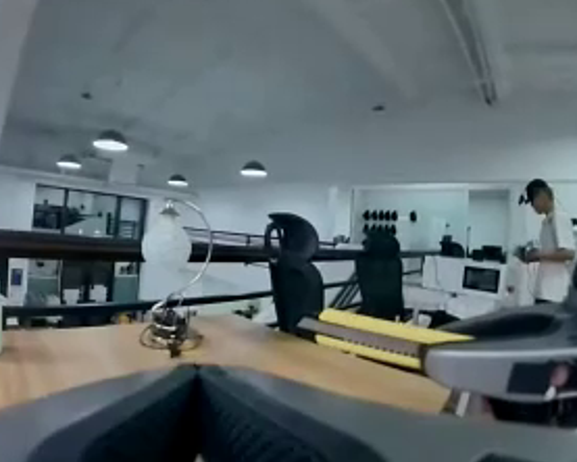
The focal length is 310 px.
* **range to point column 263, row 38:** 137.1in.
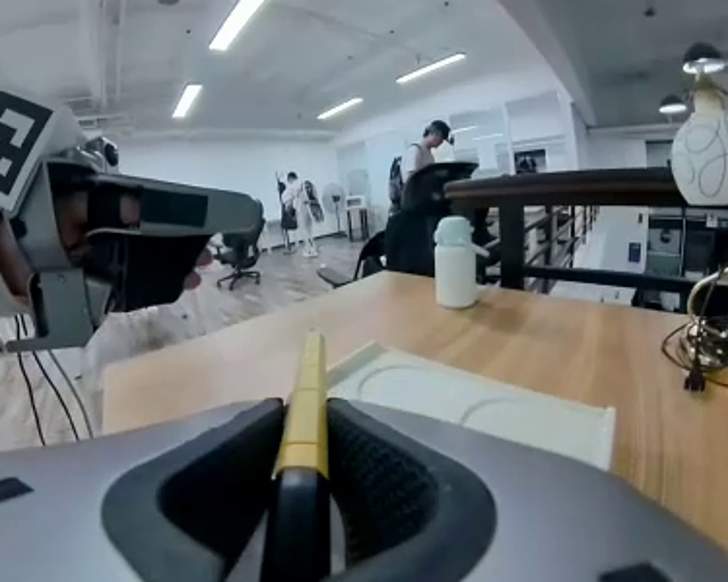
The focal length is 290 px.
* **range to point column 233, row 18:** 68.5in.
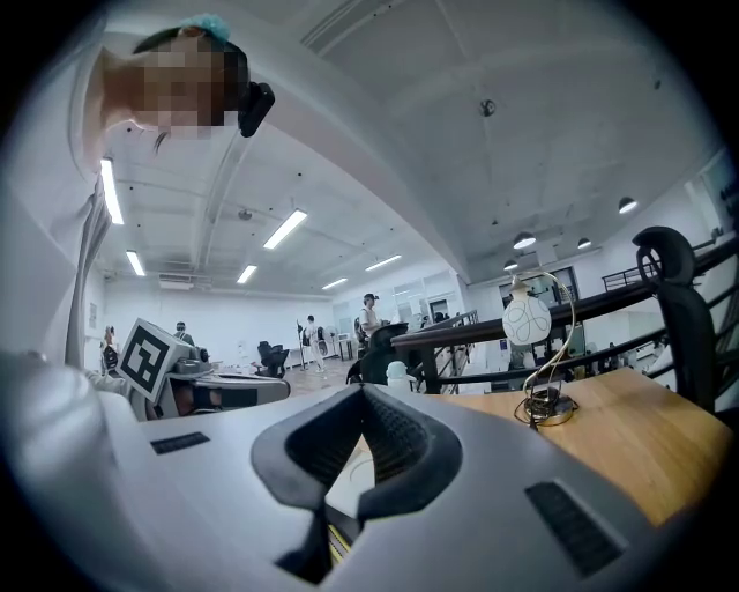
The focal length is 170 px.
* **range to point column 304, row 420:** 2.6in.
